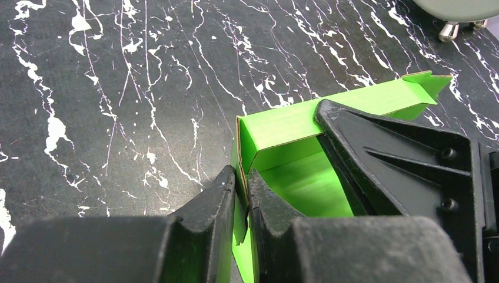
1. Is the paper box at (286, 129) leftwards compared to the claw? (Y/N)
N
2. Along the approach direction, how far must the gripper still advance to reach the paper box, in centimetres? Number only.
1.5
